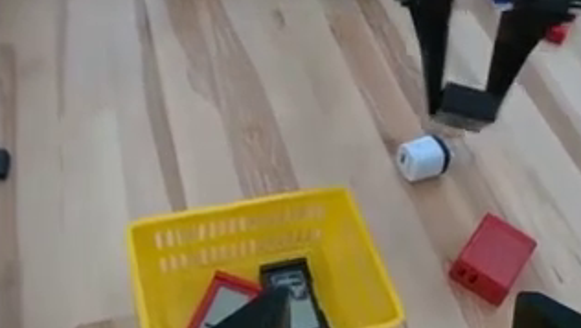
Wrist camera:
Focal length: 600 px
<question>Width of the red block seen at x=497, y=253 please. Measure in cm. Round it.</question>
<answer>4</answer>
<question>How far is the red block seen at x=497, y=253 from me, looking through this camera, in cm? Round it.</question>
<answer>45</answer>
